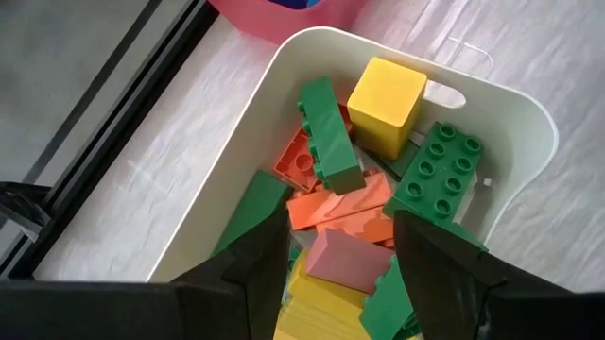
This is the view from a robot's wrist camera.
1. Which way, left or right, is the wrong direction to pan the camera to centre the white bin at (501, 116)?
left
2. If the image were rotated by two quarter turns, would the white bin at (501, 116) sit on the left or right?
left
